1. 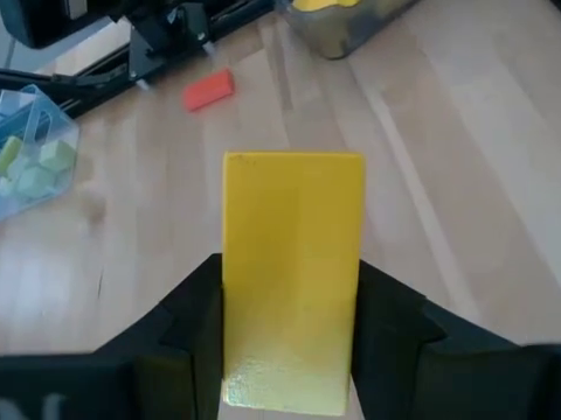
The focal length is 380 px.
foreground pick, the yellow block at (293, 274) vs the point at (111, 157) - The yellow block at (293, 274)
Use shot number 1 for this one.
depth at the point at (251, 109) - 41.7 cm
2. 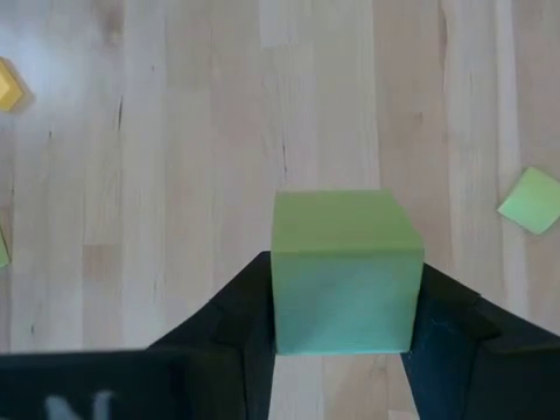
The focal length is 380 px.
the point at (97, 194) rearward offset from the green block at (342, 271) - 29.0 cm
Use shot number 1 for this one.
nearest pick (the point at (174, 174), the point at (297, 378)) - The point at (297, 378)
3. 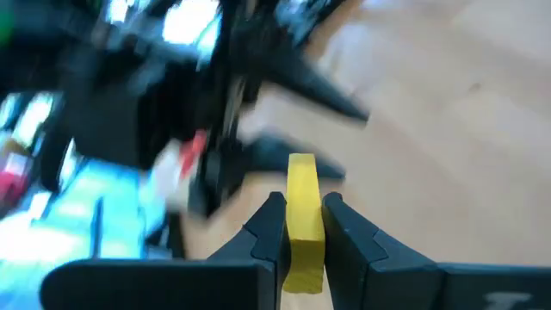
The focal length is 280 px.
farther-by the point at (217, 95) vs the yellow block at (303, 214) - 8.1 cm
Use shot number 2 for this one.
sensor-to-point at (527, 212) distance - 23.3 cm
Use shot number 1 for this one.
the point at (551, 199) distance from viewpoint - 27.4 cm
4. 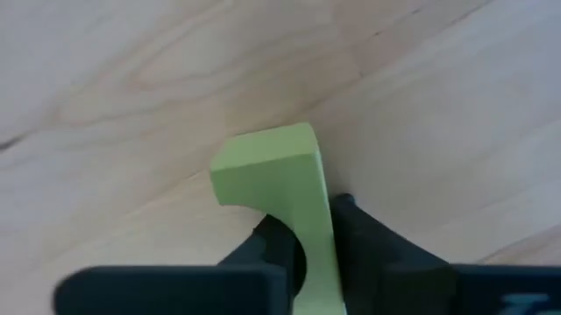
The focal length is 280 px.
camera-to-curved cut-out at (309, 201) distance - 7.5 cm
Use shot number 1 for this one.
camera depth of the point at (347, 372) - 9.6 cm
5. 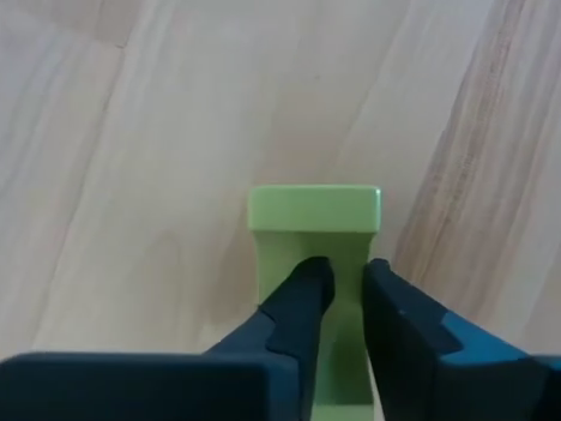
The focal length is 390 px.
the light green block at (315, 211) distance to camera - 9.3 cm
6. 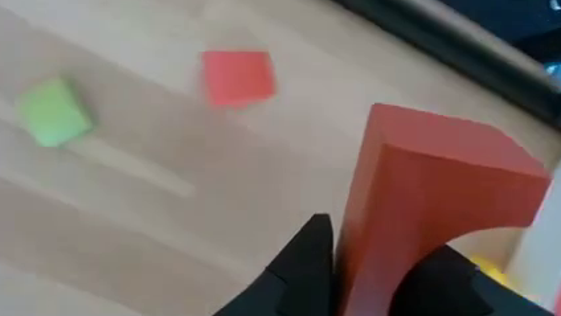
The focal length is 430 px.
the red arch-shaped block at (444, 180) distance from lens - 6.9 cm
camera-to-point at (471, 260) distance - 31.4 cm
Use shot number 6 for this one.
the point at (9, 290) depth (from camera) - 27.6 cm
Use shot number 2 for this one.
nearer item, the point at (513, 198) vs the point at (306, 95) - The point at (513, 198)
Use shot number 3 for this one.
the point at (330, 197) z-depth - 9.8 cm
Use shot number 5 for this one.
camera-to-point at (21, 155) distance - 11.0 cm
